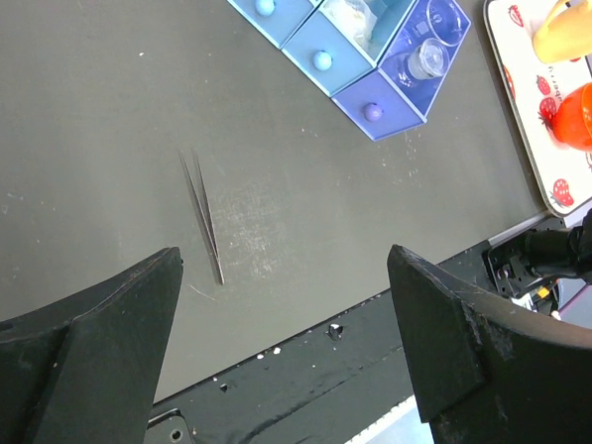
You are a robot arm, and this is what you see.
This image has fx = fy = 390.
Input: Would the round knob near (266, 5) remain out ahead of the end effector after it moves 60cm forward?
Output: no
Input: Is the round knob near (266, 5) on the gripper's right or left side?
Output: left
